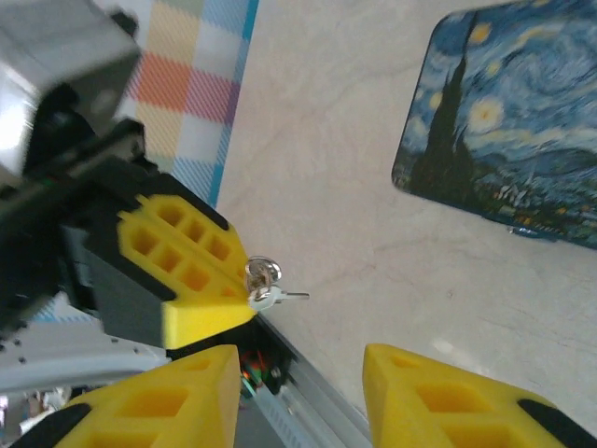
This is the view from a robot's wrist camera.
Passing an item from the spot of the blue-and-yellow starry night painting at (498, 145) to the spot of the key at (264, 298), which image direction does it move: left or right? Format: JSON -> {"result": "left"}
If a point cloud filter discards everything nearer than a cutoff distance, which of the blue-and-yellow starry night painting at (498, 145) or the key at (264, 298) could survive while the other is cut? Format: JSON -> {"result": "the blue-and-yellow starry night painting"}
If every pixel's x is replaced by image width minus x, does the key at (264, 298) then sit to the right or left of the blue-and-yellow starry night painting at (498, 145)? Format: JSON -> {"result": "right"}
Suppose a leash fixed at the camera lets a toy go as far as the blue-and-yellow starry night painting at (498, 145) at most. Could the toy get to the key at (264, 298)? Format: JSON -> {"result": "yes"}
